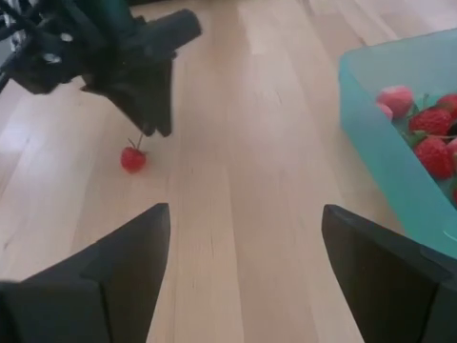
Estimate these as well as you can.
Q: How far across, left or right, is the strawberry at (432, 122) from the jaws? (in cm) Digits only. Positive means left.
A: -16.9
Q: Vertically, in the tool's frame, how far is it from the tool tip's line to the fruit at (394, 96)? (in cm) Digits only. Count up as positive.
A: 1.9
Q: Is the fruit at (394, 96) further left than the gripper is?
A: No
